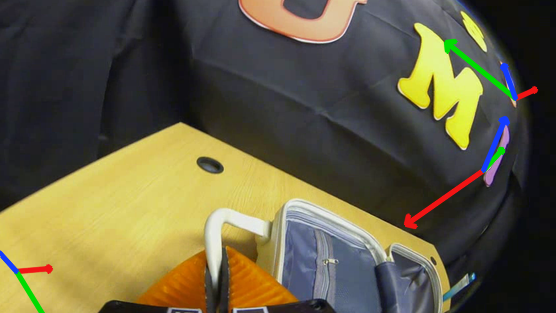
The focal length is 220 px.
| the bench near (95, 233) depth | 11.8 centimeters |
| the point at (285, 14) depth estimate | 36.6 centimeters |
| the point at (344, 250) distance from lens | 23.4 centimeters |
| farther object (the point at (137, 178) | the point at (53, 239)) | the point at (137, 178) |
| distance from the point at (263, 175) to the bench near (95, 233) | 31.4 centimeters |
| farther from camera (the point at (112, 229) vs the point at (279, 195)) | the point at (279, 195) |
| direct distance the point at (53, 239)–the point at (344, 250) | 30.9 centimeters |
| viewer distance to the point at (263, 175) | 40.5 centimeters |
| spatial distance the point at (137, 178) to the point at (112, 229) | 9.7 centimeters |
